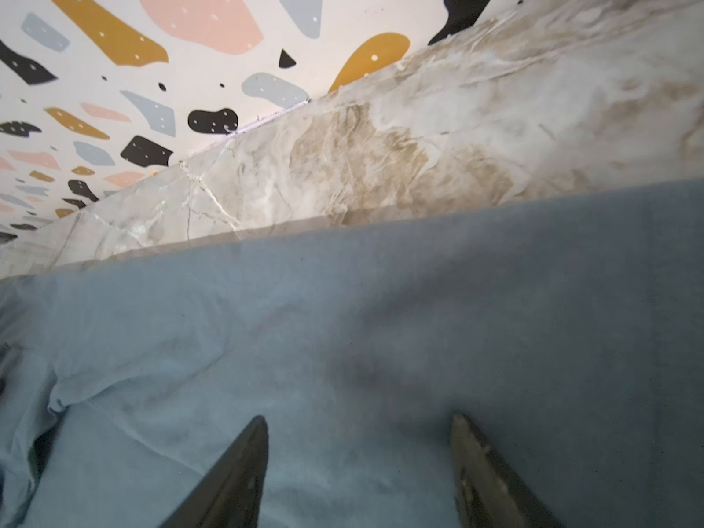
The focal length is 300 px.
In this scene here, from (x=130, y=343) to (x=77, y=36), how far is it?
185 mm

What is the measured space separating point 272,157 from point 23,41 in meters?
0.167

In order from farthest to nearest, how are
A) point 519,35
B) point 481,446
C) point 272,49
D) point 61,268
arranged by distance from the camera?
point 61,268 → point 272,49 → point 519,35 → point 481,446

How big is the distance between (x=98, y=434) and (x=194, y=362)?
0.355ft

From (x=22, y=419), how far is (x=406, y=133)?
0.374m

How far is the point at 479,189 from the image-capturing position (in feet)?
0.370

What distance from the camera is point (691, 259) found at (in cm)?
7.6

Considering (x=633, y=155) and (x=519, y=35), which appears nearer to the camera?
(x=633, y=155)

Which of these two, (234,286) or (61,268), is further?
(61,268)

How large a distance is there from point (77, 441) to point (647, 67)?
37.3 centimetres

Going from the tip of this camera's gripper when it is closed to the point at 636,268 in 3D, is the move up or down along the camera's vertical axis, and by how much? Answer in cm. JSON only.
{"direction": "up", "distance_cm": 4.8}

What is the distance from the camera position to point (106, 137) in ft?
0.887

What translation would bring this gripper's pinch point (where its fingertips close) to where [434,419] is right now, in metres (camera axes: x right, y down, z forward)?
(0.027, 0.001, 0.007)

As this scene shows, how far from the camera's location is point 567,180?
9.8 cm

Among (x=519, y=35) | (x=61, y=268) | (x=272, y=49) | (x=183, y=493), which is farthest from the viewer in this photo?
(x=61, y=268)

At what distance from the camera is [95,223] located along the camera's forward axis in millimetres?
321

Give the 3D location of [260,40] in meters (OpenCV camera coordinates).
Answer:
(-0.054, -0.124, 0.175)

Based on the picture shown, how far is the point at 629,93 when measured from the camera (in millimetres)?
94

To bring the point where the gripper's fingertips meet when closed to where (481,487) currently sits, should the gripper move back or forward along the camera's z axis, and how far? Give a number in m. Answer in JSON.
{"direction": "back", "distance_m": 0.023}

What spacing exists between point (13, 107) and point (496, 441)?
0.386 meters

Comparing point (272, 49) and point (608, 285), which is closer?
point (608, 285)

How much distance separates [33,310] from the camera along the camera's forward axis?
13.47 inches

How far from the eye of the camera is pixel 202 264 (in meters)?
0.193

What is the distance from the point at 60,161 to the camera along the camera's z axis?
0.312 m

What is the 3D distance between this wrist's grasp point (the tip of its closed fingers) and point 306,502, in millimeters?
50

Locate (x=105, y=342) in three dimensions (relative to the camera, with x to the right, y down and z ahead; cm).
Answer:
(-19.2, 5.7, 23.8)

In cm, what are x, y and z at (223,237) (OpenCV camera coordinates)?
(-8.3, -1.6, 19.4)
